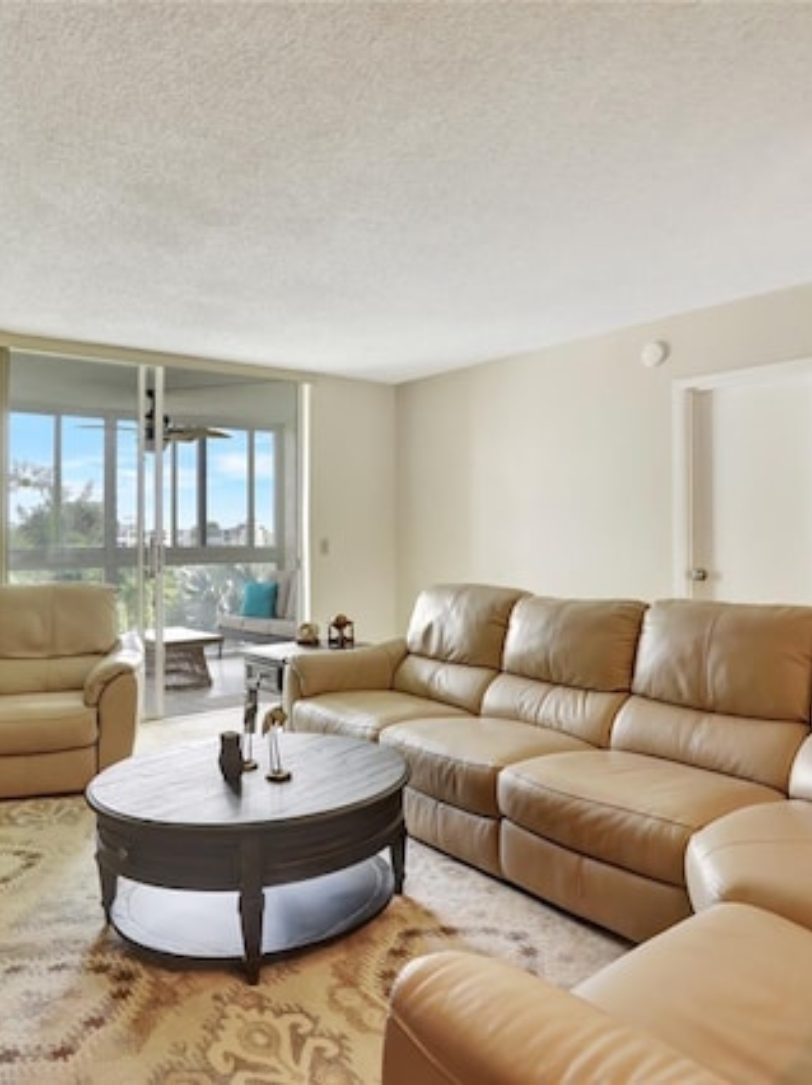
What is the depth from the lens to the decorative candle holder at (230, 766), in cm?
258.8
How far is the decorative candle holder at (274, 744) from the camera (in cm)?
271.4
